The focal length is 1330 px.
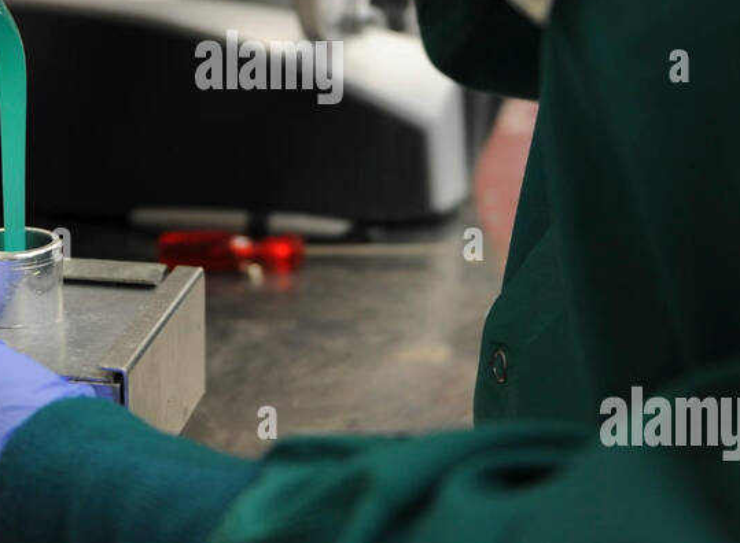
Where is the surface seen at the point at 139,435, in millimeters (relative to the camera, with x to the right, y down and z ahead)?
(-92, 65, 531)

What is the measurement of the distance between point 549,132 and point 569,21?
0.15ft

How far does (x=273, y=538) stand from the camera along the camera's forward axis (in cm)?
47

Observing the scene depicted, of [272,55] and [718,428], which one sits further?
[272,55]

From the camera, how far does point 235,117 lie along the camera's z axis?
1170mm

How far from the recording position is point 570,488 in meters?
0.44

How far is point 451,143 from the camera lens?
125 cm

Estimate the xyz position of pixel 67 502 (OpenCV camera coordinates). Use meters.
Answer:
(-0.12, 0.09, 0.52)

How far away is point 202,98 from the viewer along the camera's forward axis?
1162 millimetres

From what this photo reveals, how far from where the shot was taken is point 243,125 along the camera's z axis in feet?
3.85

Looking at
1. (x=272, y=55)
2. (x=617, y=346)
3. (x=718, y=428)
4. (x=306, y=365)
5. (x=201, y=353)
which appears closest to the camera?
(x=718, y=428)

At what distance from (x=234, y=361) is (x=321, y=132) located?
30 cm

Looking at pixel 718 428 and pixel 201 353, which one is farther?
pixel 201 353

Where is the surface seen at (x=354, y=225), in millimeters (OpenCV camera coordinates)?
(-15, -43, 1234)

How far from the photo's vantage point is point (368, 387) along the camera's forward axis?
0.94 metres

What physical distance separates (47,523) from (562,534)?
0.68 ft

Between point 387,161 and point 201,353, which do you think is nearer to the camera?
point 201,353

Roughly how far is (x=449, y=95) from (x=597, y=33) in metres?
0.76

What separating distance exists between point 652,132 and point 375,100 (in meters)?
0.74

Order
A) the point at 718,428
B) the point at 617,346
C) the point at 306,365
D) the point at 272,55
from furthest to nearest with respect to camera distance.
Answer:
the point at 272,55, the point at 306,365, the point at 617,346, the point at 718,428

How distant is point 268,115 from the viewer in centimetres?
118

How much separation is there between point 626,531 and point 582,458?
50mm

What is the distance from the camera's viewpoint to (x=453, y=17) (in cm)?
86
